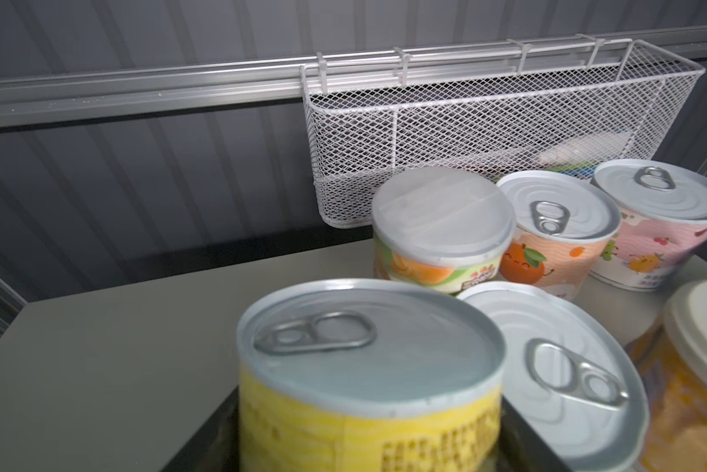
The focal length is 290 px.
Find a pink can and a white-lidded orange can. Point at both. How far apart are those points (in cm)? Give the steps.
Pink can: pixel (674, 205), depth: about 19.1 cm
White-lidded orange can: pixel (568, 218), depth: about 18.4 cm
Offset in the image plane: about 7.6 cm
Depth offset = 19.1 - 18.4 = 0.7 cm
Distance = sqrt(offset in the image plane^2 + depth offset^2) = sqrt(7.6^2 + 0.7^2) = 7.6 cm
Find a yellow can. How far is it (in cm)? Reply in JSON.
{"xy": [357, 431], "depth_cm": 5.1}
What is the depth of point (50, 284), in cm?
38.5
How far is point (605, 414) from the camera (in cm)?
10.3
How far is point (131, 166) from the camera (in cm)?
32.5
